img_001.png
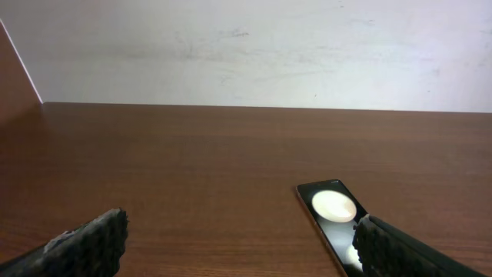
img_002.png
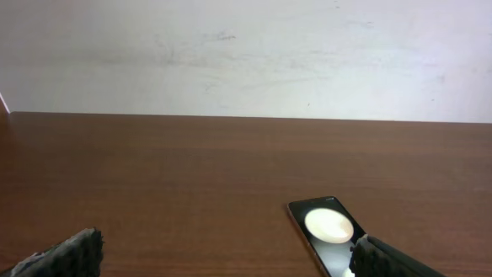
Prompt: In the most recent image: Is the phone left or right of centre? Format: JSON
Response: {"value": "right"}

